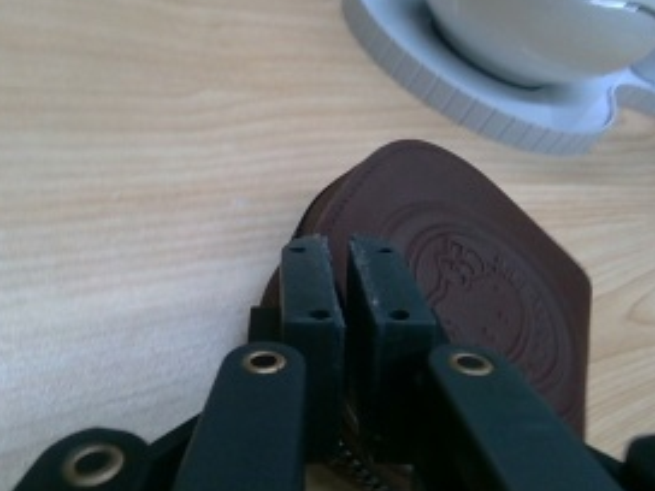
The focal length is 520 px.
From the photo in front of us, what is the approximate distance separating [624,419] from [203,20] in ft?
0.740

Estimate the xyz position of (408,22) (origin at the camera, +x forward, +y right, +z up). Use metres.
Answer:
(0.277, 0.041, 0.116)

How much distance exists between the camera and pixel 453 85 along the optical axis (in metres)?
0.253

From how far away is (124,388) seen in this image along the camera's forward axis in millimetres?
118

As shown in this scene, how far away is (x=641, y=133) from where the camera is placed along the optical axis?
34.7cm

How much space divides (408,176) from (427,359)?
10.9 centimetres

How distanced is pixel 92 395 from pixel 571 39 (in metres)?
0.238

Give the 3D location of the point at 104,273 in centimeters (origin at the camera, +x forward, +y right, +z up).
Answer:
(13.4, -5.9, -0.7)

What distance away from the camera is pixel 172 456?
62mm

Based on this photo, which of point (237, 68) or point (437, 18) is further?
point (437, 18)

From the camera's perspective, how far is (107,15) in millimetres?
204

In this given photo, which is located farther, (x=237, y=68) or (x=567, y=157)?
(x=567, y=157)

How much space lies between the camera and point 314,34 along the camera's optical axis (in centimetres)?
26.2

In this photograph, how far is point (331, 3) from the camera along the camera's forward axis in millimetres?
292

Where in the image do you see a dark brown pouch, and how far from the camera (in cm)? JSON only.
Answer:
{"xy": [485, 280], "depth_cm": 16.5}

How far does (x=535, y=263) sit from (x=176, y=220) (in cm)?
11.8

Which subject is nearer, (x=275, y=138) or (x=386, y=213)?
(x=386, y=213)

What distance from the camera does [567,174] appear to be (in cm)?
27.2
